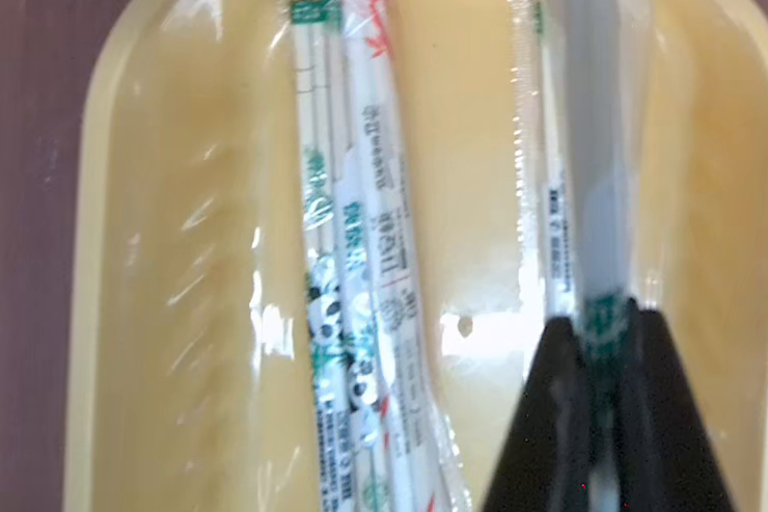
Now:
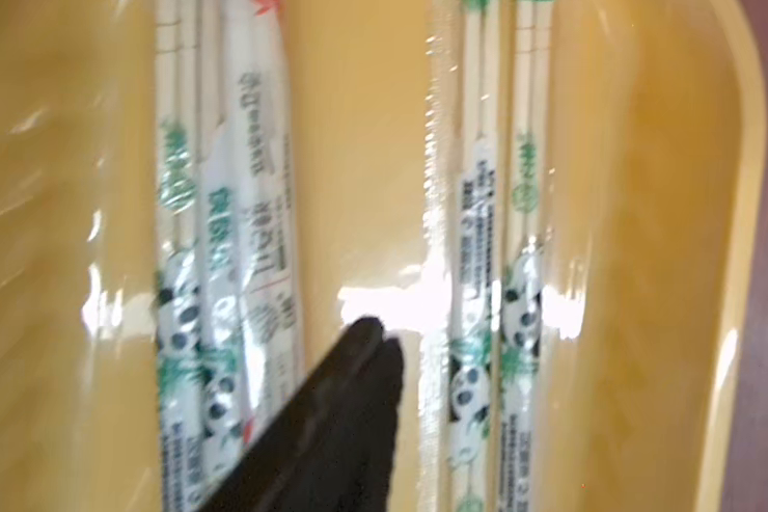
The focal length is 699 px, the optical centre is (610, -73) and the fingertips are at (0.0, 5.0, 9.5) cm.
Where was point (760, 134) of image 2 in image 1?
out of view
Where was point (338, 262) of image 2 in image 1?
[450, 261]
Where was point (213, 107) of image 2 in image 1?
[343, 135]
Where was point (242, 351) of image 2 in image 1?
[376, 338]
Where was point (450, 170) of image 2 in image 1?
[537, 181]
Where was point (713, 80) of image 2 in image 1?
[755, 95]
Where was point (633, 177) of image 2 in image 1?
[698, 179]
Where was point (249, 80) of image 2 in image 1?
[370, 111]
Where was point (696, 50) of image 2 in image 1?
[740, 68]
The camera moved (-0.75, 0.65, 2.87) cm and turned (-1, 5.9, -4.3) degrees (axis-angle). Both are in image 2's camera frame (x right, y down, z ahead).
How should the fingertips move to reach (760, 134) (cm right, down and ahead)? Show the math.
Match in image 1: out of view, so can't triangulate
Estimated depth ~ 14.6 cm
Right of the camera ~ 3.1 cm
Down from the camera ~ 4.1 cm
From the fingertips = (right, down, depth) - fingertips = (3.1, 4.1, 14.6) - (0.0, 5.0, 9.5) = (3.1, -0.9, 5.1) cm
Between the fingers? no
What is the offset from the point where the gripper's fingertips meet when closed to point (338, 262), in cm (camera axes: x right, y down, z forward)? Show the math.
Match in image 1: (450, 261)
Lens distortion: small, but non-square pixels can throw off triangulation
Estimated depth ~ 19.0 cm
Right of the camera ~ -7.4 cm
Down from the camera ~ 8.5 cm
From the fingertips = (right, down, depth) - fingertips = (-7.4, 8.5, 19.0) - (0.0, 5.0, 9.5) = (-7.4, 3.5, 9.5) cm
Between the fingers? no
